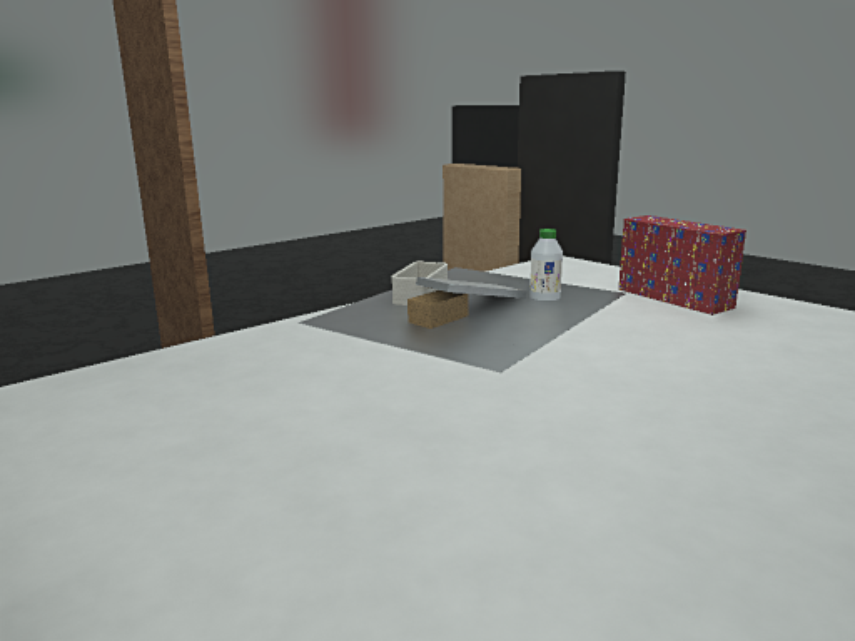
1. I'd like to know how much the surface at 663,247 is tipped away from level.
90°
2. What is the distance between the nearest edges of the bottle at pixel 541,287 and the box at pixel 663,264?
13.1 cm
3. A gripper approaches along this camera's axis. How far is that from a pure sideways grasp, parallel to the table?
18°
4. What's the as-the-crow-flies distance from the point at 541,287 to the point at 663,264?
22.3 cm
